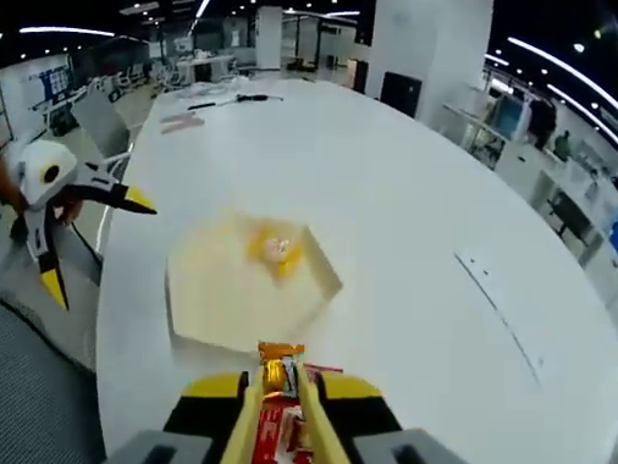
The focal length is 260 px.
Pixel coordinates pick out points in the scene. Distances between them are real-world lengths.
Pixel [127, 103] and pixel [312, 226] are 233.6 inches apart.
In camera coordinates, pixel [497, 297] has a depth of 13.8 inches.
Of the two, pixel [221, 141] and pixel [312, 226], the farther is pixel [221, 141].
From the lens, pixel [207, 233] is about 13.3 inches away.
